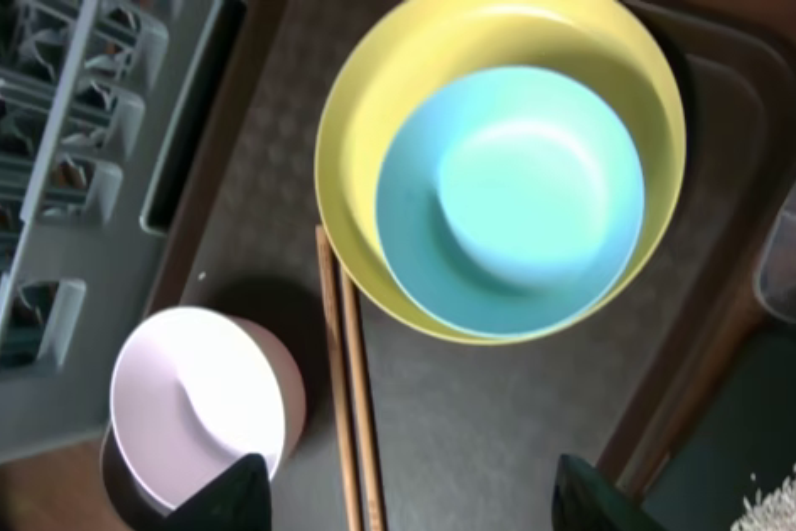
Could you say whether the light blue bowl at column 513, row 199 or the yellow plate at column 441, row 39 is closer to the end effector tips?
The light blue bowl
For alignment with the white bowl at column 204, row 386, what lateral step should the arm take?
Left 13.2 cm
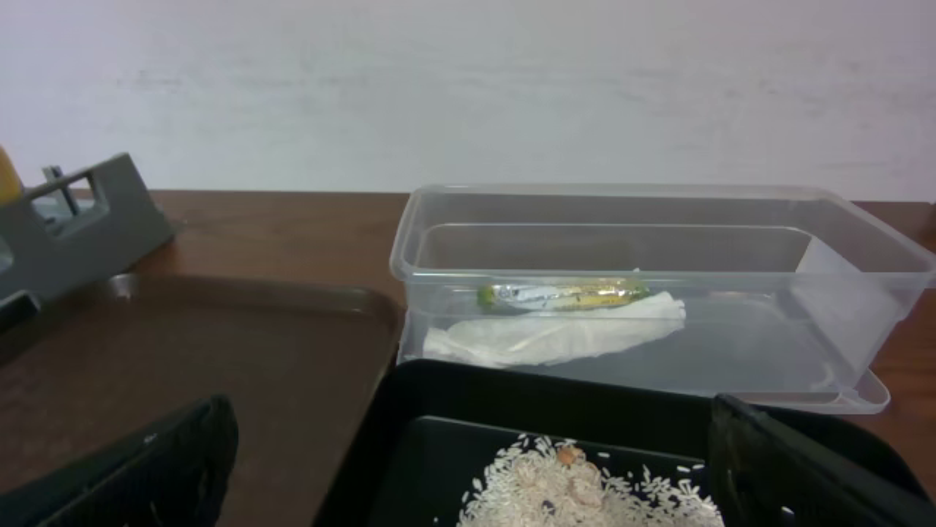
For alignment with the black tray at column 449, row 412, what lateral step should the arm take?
Left 1.0 cm
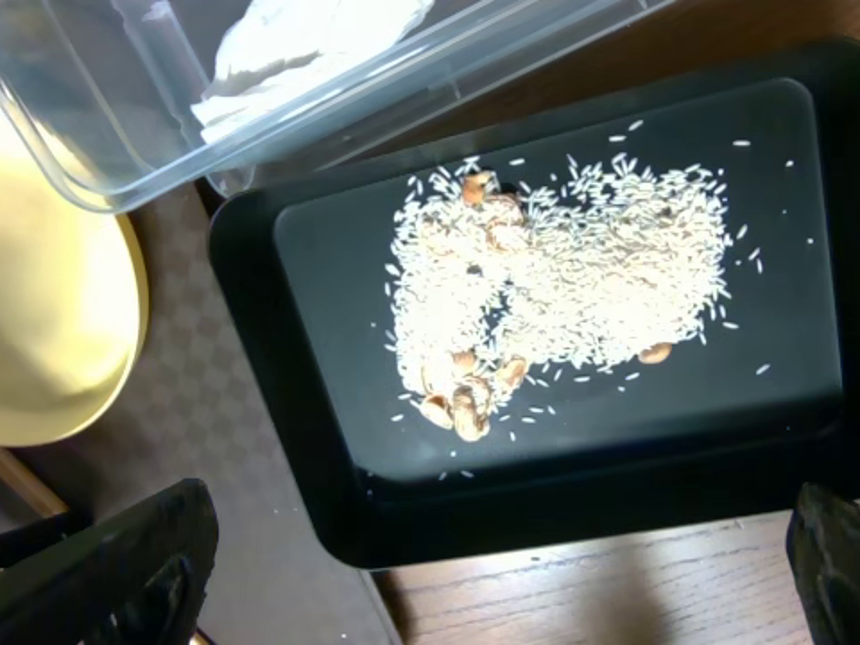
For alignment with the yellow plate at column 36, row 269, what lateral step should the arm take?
Left 23.8 cm
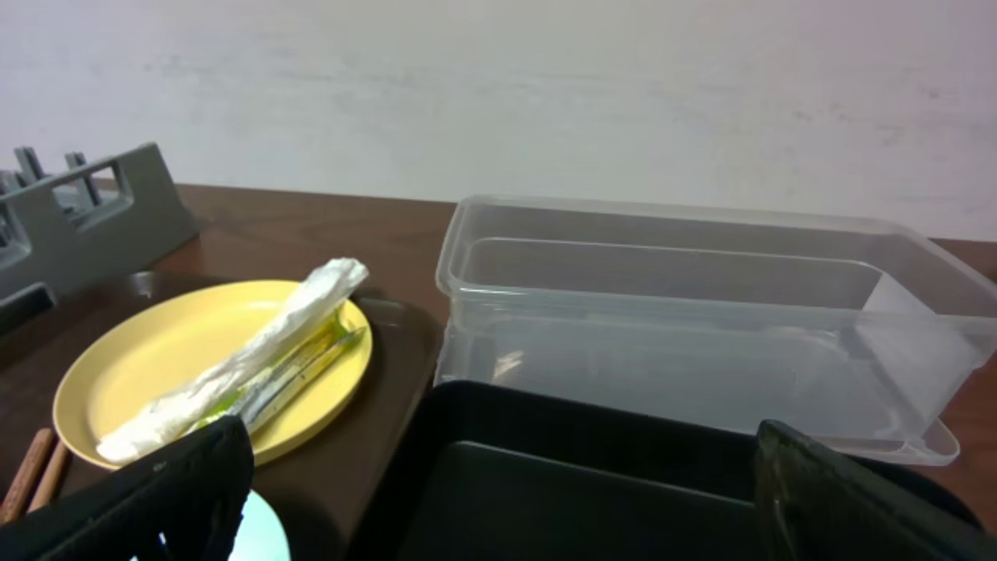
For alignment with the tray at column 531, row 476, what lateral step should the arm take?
Right 2.1 cm
